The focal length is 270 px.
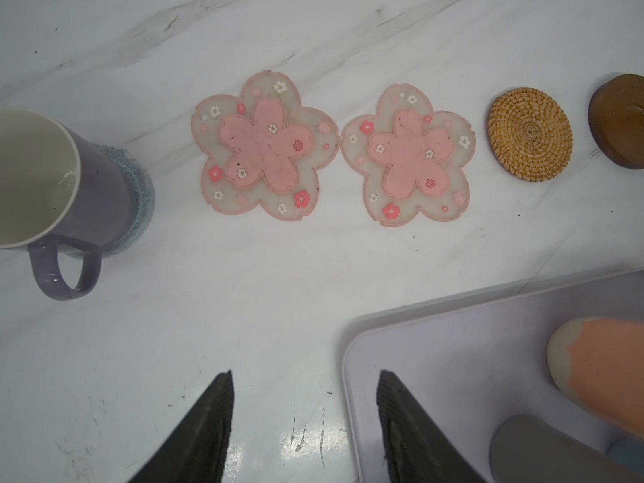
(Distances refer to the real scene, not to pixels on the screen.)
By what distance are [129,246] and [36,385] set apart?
13.4 centimetres

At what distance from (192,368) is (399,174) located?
0.277 metres

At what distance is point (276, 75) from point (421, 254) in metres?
0.239

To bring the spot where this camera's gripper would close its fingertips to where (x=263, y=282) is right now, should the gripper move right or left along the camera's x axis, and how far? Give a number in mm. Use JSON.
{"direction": "left", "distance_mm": 53}

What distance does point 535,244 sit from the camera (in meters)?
0.315

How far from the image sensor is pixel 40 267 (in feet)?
0.557

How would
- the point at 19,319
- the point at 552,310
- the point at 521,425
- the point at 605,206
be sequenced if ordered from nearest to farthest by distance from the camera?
the point at 19,319 → the point at 521,425 → the point at 552,310 → the point at 605,206

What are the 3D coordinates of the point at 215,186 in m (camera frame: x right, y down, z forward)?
(-0.109, -0.053, 0.267)

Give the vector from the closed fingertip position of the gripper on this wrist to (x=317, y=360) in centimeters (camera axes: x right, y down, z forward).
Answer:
(0.0, 6.0, 17.0)

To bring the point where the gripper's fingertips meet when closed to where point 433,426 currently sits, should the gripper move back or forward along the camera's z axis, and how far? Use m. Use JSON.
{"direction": "back", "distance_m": 0.024}

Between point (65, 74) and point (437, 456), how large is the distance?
400mm

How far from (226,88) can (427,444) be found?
31.7cm

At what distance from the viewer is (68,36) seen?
25.9 cm

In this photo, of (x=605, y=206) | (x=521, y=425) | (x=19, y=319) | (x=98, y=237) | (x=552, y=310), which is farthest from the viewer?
(x=605, y=206)

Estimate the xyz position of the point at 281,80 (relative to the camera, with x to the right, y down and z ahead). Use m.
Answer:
(-0.045, -0.164, 0.289)

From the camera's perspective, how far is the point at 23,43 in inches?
9.92

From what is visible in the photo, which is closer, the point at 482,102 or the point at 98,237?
the point at 98,237

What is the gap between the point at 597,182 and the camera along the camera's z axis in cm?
33.6

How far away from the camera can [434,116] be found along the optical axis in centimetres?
31.2

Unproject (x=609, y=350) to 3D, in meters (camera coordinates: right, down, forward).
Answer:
(0.243, 0.086, 0.246)

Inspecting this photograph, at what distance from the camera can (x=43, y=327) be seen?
232 millimetres

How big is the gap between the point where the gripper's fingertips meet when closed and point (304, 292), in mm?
175

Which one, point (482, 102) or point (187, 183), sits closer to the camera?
point (187, 183)

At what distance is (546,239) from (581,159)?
10.6 centimetres

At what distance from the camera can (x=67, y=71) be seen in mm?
256

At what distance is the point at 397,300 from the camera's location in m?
0.285
